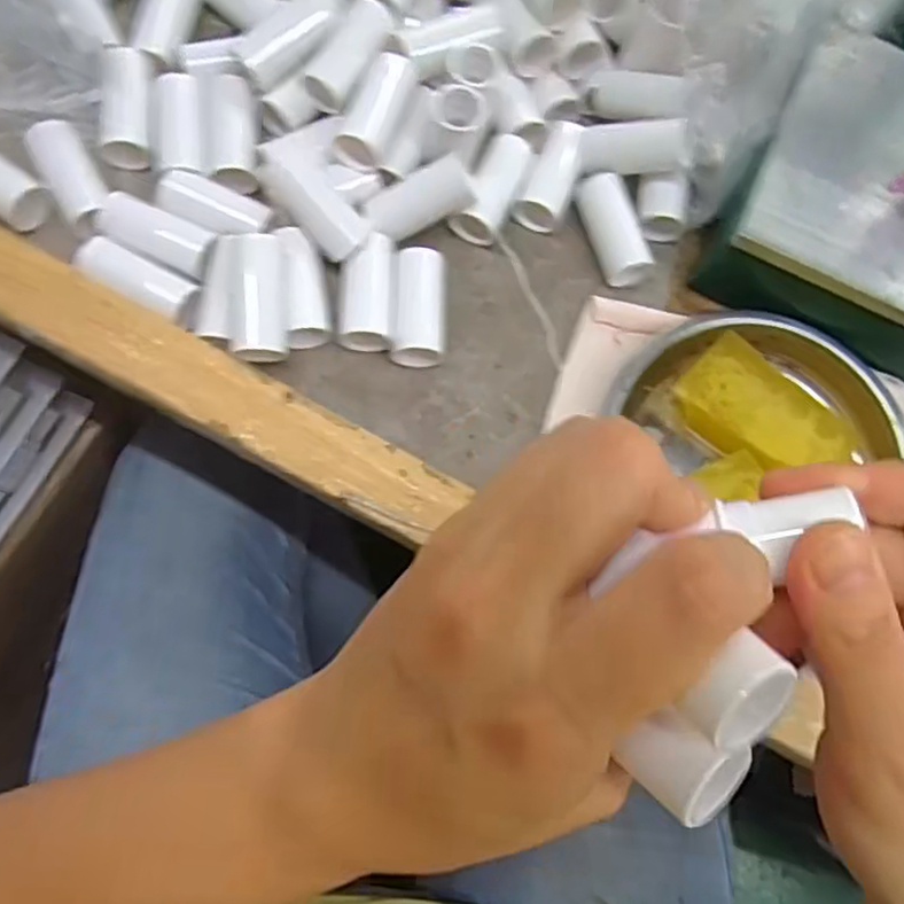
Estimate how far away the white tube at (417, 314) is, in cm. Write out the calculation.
Endpoints: (425, 247), (417, 368)
True size ≈ 5.0 cm
Apparent size = √((425 − 417)² + (368 − 247)²) = 121 px
Focal length ≈ 770 px
Depth = focal length × true size / apparent size = 770 × 5.0 / 121 = 31.8 cm
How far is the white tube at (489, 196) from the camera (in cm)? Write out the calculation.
Endpoints: (520, 138), (466, 241)
True size ≈ 5.1 cm
Apparent size = √((520 − 466)² + (241 − 138)²) = 116 px
Depth = focal length × true size / apparent size = 770 × 5.1 / 116 = 33.9 cm
